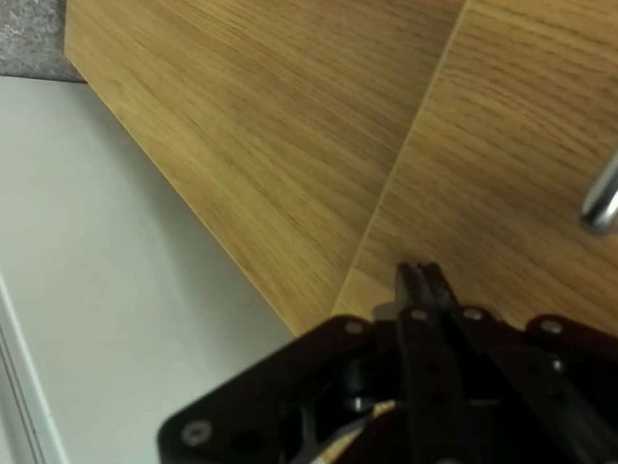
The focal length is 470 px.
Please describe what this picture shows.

The picture shows a black gripper in front of wood-grain panels, with part of a metal handle at the right edge and a pale, smooth surface on the left.

Can you tell how far the point near x=107, y=258 is from the camera?

41.4 cm

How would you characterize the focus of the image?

Somewhat soft and slightly blurred

